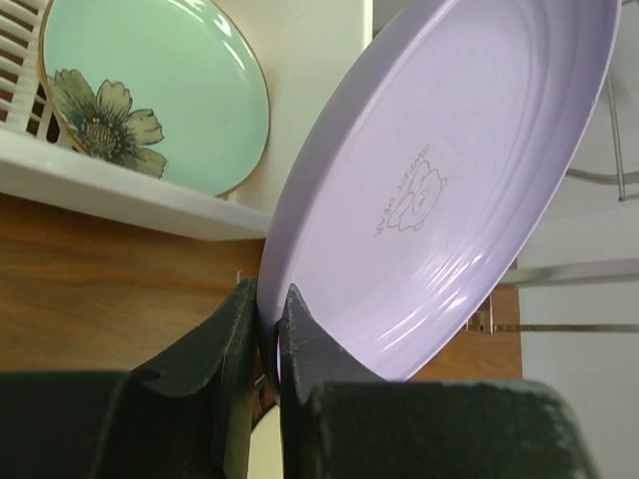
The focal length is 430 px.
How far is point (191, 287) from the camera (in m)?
0.40
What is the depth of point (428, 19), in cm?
9.3
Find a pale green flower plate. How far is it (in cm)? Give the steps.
Pixel: (151, 78)
Opposite edges: (41, 35), (268, 111)
Span in pixels = sqrt((268 - 41)**2 + (111 - 35)**2) = 239 px
Real span ~ 19.1 cm
Depth = focal length * real span / span in pixels = 430 * 19.1 / 239 = 34.4 cm
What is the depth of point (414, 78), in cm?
14.0
